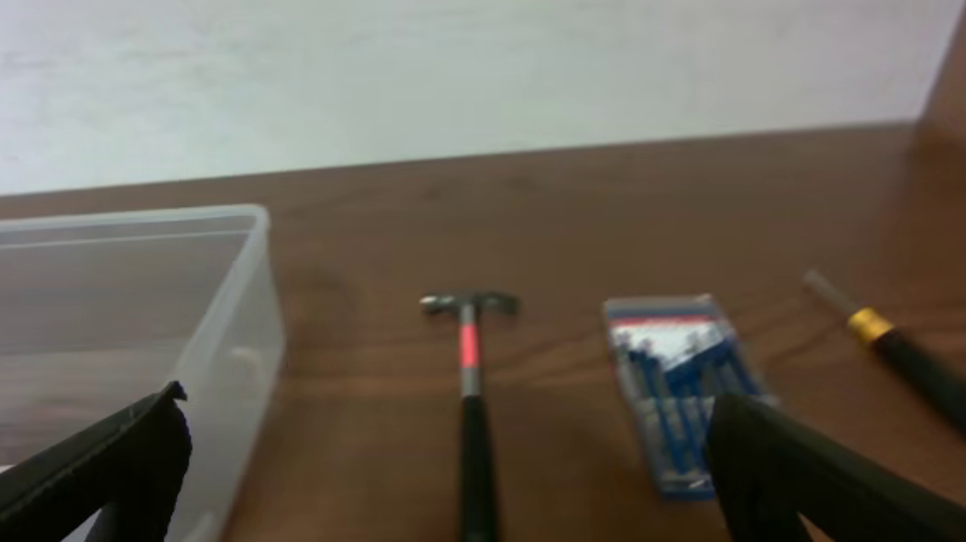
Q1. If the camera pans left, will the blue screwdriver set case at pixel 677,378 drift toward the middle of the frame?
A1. no

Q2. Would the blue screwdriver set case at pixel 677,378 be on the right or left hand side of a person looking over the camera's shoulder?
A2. right

